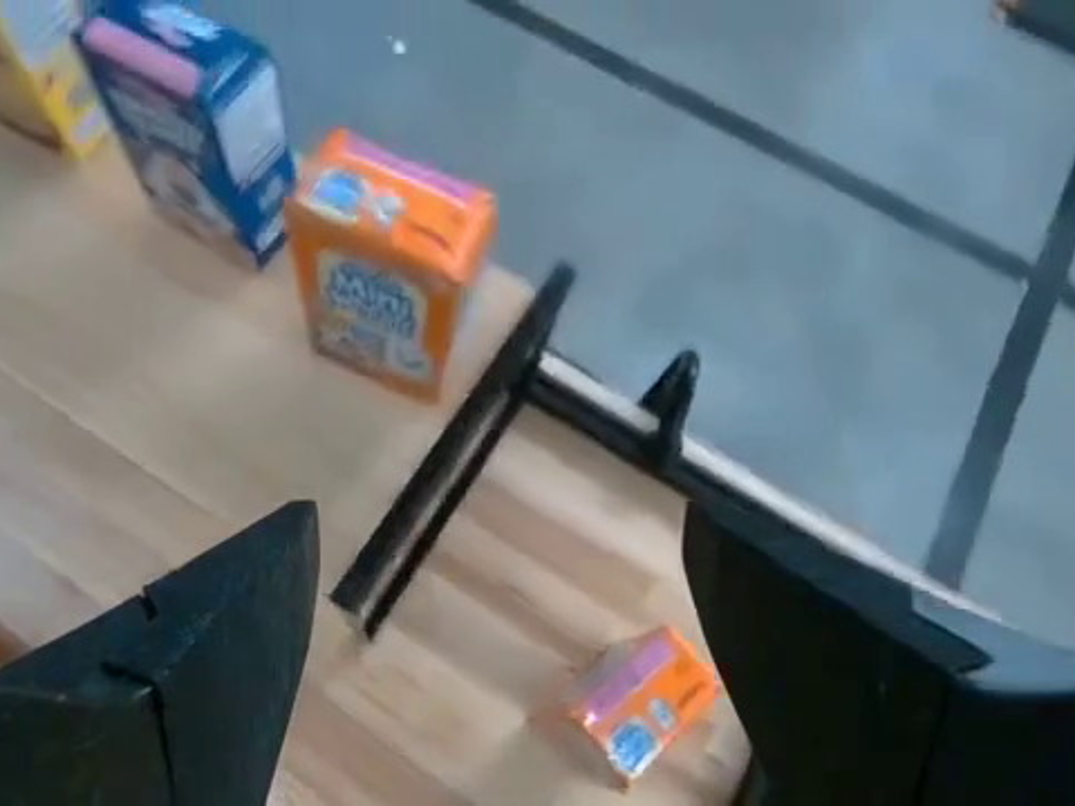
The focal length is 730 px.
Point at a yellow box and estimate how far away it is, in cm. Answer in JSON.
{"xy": [3, 41], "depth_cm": 33.5}
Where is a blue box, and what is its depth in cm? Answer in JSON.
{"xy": [187, 77], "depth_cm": 28.1}
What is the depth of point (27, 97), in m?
0.371
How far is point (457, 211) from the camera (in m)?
0.269
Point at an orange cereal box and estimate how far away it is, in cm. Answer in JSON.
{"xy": [643, 695], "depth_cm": 34.7}
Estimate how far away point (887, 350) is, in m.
1.629
